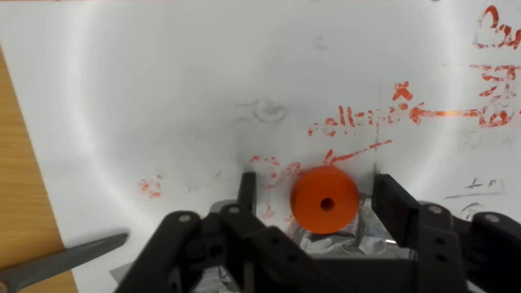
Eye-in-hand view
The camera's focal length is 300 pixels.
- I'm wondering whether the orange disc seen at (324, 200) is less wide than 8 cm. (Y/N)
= Y
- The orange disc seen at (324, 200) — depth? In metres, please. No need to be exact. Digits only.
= 0.16
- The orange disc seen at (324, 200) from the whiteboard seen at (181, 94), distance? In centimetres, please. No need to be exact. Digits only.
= 9
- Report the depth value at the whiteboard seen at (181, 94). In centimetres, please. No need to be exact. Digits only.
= 15
